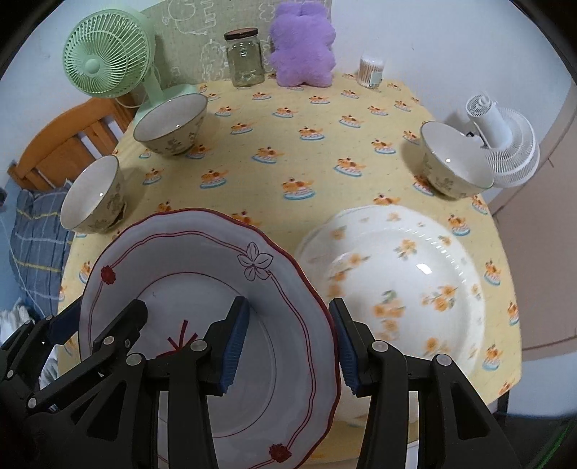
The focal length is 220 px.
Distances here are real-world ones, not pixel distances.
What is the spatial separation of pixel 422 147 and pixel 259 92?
340 millimetres

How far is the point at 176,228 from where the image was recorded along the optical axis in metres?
0.118

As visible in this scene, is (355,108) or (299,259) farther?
(355,108)

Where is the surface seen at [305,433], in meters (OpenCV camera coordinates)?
(0.010, 0.100, 0.089)

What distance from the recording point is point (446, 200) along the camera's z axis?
0.842 ft

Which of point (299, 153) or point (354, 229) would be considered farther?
point (299, 153)

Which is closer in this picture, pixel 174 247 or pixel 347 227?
pixel 174 247

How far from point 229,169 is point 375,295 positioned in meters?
0.242

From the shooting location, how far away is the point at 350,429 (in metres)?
0.154

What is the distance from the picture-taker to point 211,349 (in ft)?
0.246

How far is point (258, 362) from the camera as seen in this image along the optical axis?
126mm

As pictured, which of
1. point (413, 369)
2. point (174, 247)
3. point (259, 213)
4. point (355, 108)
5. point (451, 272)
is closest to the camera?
point (413, 369)

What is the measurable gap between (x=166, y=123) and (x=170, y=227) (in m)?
0.297

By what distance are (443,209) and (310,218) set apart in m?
0.191

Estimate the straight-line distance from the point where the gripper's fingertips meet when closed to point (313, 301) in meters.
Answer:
0.032

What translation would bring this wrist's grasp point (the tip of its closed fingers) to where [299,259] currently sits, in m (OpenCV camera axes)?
(0.010, -0.026, 0.057)

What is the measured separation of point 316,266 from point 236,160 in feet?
0.667

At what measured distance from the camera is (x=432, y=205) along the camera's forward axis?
253 millimetres

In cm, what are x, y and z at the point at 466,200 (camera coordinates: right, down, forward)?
(28.1, -7.3, 25.7)

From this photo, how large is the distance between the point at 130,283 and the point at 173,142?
8.55 inches

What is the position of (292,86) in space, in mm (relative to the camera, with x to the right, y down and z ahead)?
(12, -345, 385)

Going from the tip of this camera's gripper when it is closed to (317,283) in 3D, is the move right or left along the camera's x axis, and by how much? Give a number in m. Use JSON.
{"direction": "right", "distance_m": 0.024}

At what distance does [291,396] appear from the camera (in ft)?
0.351

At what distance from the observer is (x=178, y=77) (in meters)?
0.407

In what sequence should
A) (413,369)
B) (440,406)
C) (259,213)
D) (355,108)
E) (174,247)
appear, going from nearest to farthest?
(440,406) < (413,369) < (174,247) < (259,213) < (355,108)

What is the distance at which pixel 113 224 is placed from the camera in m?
0.255

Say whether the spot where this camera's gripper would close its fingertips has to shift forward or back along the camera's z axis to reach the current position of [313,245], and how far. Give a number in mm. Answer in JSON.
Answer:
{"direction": "forward", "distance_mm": 61}
